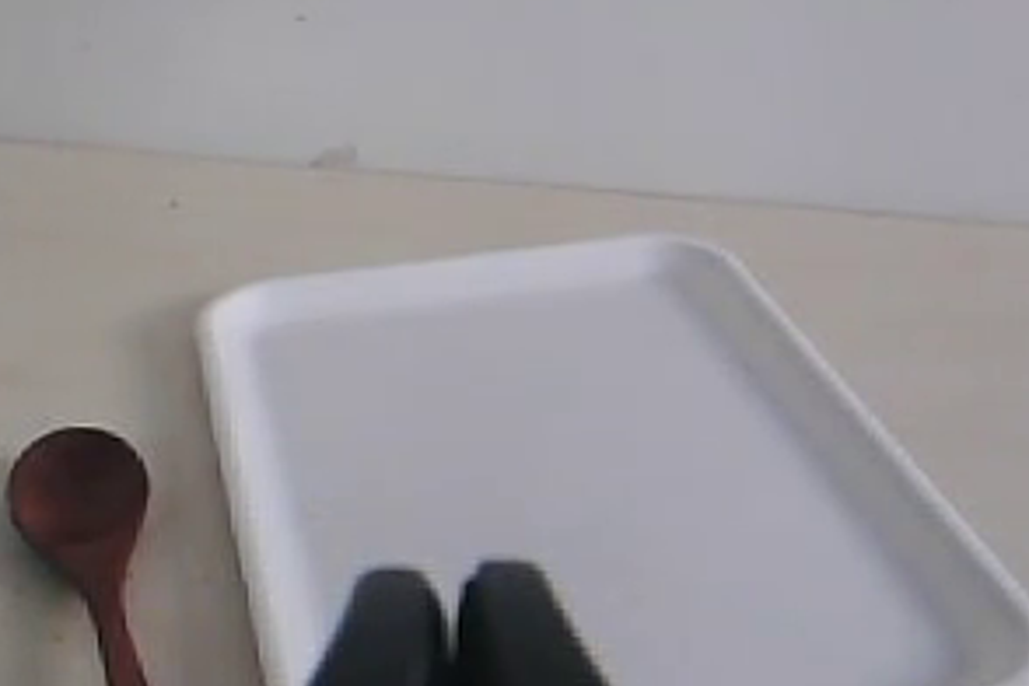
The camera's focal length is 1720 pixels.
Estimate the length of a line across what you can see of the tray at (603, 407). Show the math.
Real size: about 20.1 cm
Opposite edges: (241, 553), (919, 472)
Size in pixels = sqrt((919 - 241)^2 + (553 - 472)^2) = 683 px
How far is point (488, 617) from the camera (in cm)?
10.6
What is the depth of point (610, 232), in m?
0.684
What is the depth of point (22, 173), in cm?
73.9
